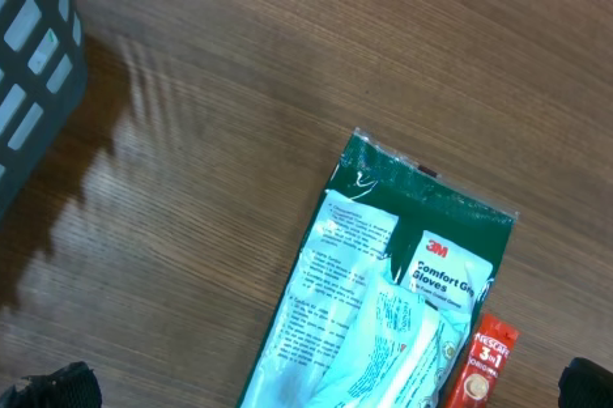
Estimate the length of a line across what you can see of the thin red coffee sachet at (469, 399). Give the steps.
Actual span: about 2.6 cm
Opposite edges: (452, 392), (485, 406)
Apparent span = sqrt((485 - 452)^2 + (406 - 392)^2) = 36 px
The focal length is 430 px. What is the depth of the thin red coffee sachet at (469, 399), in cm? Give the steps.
Distance = focal length * actual span / apparent span = 430 * 2.6 / 36 = 31.1 cm
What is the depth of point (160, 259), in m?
0.276
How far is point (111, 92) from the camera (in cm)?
28.5
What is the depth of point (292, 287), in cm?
27.7
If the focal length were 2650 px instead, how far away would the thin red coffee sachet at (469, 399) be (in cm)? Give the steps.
Distance = focal length * actual span / apparent span = 2650 * 2.6 / 36 = 191.4 cm
